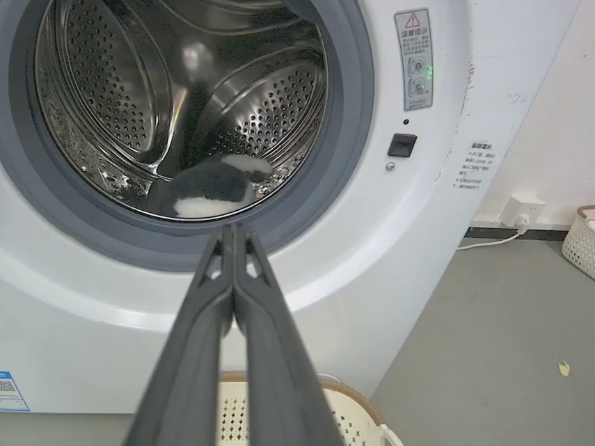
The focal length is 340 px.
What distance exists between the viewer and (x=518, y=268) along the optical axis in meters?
1.084

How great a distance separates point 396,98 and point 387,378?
560 mm

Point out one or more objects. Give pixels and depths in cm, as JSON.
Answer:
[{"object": "basket", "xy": [233, 417], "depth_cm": 48.5}, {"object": "drum", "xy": [120, 84], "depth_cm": 58.1}]

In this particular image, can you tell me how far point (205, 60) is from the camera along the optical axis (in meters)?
0.593

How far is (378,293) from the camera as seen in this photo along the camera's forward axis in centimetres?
42.1

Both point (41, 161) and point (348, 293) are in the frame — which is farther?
point (348, 293)

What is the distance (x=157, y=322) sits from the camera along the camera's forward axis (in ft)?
1.294

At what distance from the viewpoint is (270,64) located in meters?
0.625

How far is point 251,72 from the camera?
0.626 metres

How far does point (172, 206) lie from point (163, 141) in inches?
10.26

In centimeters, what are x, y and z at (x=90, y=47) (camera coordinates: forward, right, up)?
(53.7, -36.3, 31.1)

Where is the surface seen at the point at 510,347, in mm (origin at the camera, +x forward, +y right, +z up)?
(822, 461, -273)

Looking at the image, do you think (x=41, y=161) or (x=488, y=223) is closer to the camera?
(x=41, y=161)

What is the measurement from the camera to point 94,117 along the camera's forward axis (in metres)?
0.583

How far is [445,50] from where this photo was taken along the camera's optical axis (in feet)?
0.961

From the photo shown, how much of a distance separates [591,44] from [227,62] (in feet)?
2.963

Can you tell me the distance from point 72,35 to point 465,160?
0.629m

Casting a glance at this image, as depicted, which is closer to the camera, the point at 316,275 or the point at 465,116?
the point at 465,116
